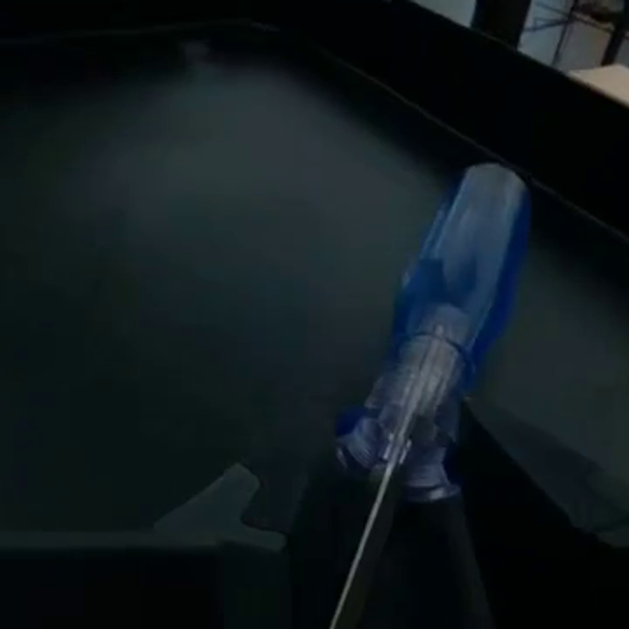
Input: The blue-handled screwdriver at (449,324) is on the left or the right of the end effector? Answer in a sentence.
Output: The blue-handled screwdriver at (449,324) is positioned to the gripper's right.
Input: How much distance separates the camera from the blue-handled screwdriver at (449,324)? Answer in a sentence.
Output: The estimated depth of the blue-handled screwdriver at (449,324) from the camera is 4.9 inches.
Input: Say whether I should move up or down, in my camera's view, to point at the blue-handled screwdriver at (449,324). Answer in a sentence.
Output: For the fingers to point right at the blue-handled screwdriver at (449,324), the wrist-cam view says move up.
